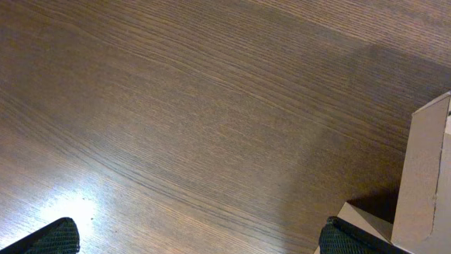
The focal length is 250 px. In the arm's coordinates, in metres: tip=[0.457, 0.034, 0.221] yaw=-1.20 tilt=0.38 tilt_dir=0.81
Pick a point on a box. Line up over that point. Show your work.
Box: at (422, 220)
Spot straight below the gripper: (234, 147)
Offset right in the image ≈ 0.148 m
Offset up in the image ≈ -0.035 m
Image right, in the arm's axes = (cos(yaw), sin(yaw)) = (cos(-1.20), sin(-1.20)) = (0.362, -0.932)
Image up, in the arm's axes = (-sin(yaw), cos(yaw)) = (0.932, 0.362)
Move = offset right × image right + offset up × image up = 0.148 × (0.362, -0.932) + (-0.035) × (0.932, 0.362) = (0.021, -0.151) m
Goal = tip + move = (0.457, 0.034) + (0.021, -0.151) = (0.478, -0.117) m
Length of the move = √(0.021² + (-0.151)²) = 0.152 m
Lined up before moving (within 0.02 m)? 0.152 ≥ 0.02, so no
